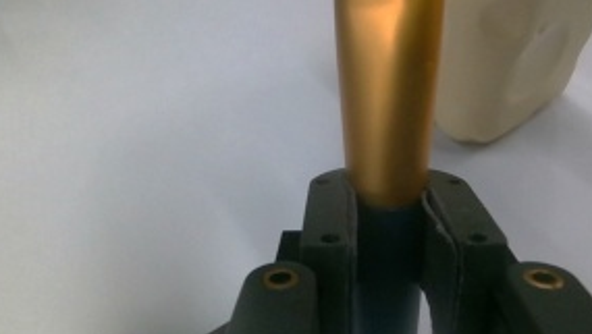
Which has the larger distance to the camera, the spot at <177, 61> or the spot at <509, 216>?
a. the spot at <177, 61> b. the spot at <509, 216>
a. the spot at <177, 61>

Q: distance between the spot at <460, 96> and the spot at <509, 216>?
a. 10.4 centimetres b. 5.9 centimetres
b. 5.9 centimetres

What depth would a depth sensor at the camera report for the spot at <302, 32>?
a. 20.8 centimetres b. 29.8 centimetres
b. 29.8 centimetres

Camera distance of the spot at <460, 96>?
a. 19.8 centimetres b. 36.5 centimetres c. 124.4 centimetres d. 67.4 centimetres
a. 19.8 centimetres

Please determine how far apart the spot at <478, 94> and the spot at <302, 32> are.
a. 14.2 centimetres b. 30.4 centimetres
a. 14.2 centimetres

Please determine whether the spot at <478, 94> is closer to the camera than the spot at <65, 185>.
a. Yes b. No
a. Yes

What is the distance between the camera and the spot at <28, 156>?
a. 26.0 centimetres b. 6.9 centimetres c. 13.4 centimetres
a. 26.0 centimetres

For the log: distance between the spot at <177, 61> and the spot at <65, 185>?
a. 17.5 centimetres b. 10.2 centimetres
b. 10.2 centimetres

